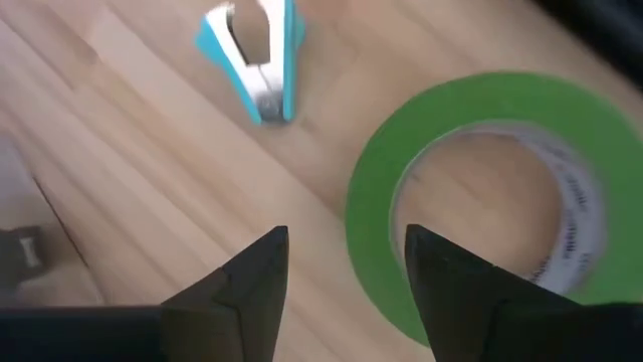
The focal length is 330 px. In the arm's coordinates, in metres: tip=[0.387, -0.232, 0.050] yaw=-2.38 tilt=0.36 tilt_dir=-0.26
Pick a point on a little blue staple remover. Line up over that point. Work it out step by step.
Little blue staple remover: at (264, 81)
Spot straight below the gripper: (357, 222)
Offset right in the image ≈ -0.043 m
Offset up in the image ≈ 0.063 m
Image right, in the arm's axes = (cos(yaw), sin(yaw)) = (cos(-2.38), sin(-2.38)) = (-0.724, -0.690)
Image up, in the arm's axes = (-sin(yaw), cos(yaw)) = (0.690, -0.724)
Move = offset right * image right + offset up * image up = -0.043 * (-0.724, -0.690) + 0.063 * (0.690, -0.724) = (0.075, -0.016) m
New position = tip + move = (0.387, -0.232) + (0.075, -0.016) = (0.462, -0.248) m
Length of the move = sqrt(0.075^2 + (-0.016)^2) = 0.077 m
Lined up already (within 0.02 m)? 0.077 >= 0.02, so no
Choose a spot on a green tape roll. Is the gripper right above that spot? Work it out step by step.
Green tape roll: at (539, 100)
Spot straight below the gripper: (357, 222)
Offset right in the image ≈ 0.070 m
Offset up in the image ≈ 0.049 m
Image right, in the arm's axes = (cos(yaw), sin(yaw)) = (cos(-2.38), sin(-2.38)) = (-0.724, -0.690)
Image up, in the arm's axes = (-sin(yaw), cos(yaw)) = (0.690, -0.724)
Move = offset right * image right + offset up * image up = 0.070 * (-0.724, -0.690) + 0.049 * (0.690, -0.724) = (-0.017, -0.084) m
New position = tip + move = (0.387, -0.232) + (-0.017, -0.084) = (0.370, -0.316) m
Length of the move = sqrt((-0.017)^2 + (-0.084)^2) = 0.086 m
Lined up (within 0.02 m)? 0.086 >= 0.02, so no
